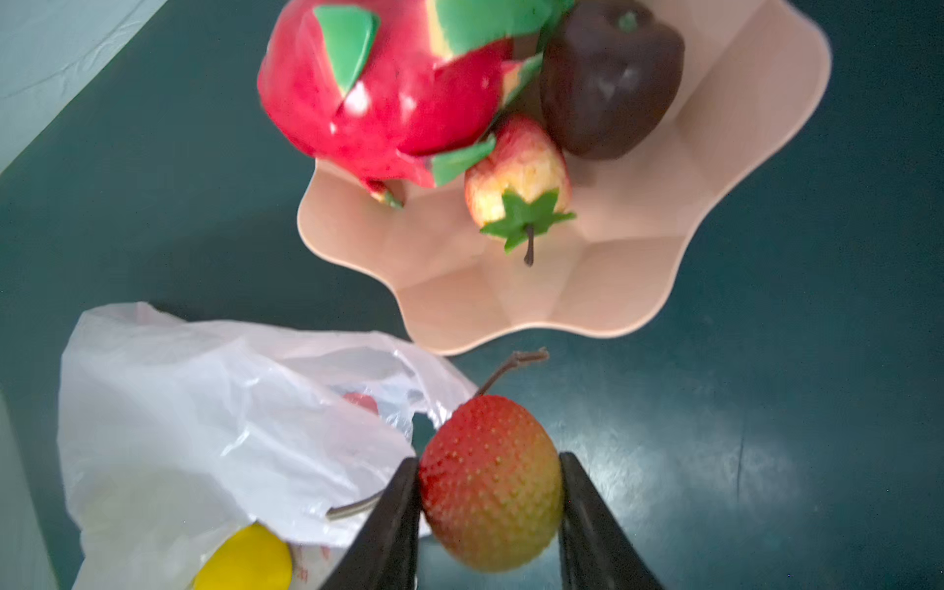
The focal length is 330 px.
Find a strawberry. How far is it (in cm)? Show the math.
Location: (519, 183)
Edges: (486, 157), (559, 222)
Size in the image = √((559 − 486)² + (222 − 157)²) = 98 px
Actual size ≈ 4.9 cm
Distance = focal length × actual size ÷ size in the image = 330 × 4.9 ÷ 98 = 16.5 cm
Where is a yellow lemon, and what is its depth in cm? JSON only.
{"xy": [250, 564], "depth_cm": 29.7}
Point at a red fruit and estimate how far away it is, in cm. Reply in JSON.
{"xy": [489, 463], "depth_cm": 8.2}
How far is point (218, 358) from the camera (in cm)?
16.1
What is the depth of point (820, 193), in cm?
16.6
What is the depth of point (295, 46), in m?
0.135
